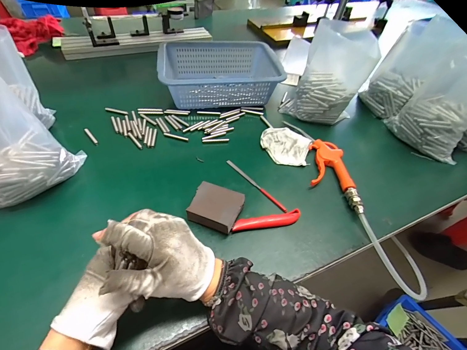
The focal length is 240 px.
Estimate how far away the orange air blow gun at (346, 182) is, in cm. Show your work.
Edge pixels: (329, 142), (357, 214)
Physical size: about 15.3 cm
Size in pixels = sqrt((357 - 329)^2 + (214 - 142)^2) = 77 px
Distance from the camera = focal length * physical size / size in pixels = 240 * 15.3 / 77 = 47.7 cm
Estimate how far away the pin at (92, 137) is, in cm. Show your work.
Edge pixels: (84, 128), (97, 145)
Physical size: about 4.6 cm
Size in pixels = sqrt((97 - 84)^2 + (145 - 128)^2) = 21 px
Distance from the camera = focal length * physical size / size in pixels = 240 * 4.6 / 21 = 52.6 cm
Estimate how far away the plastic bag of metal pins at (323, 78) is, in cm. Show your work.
Edge pixels: (355, 25), (309, 121)
Physical size: about 24.7 cm
Size in pixels = sqrt((355 - 309)^2 + (121 - 25)^2) = 106 px
Distance from the camera = focal length * physical size / size in pixels = 240 * 24.7 / 106 = 55.9 cm
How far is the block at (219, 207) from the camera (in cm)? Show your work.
Edge pixels: (193, 197), (239, 214)
Physical size: about 8.1 cm
Size in pixels = sqrt((239 - 193)^2 + (214 - 197)^2) = 49 px
Distance from the camera = focal length * physical size / size in pixels = 240 * 8.1 / 49 = 39.7 cm
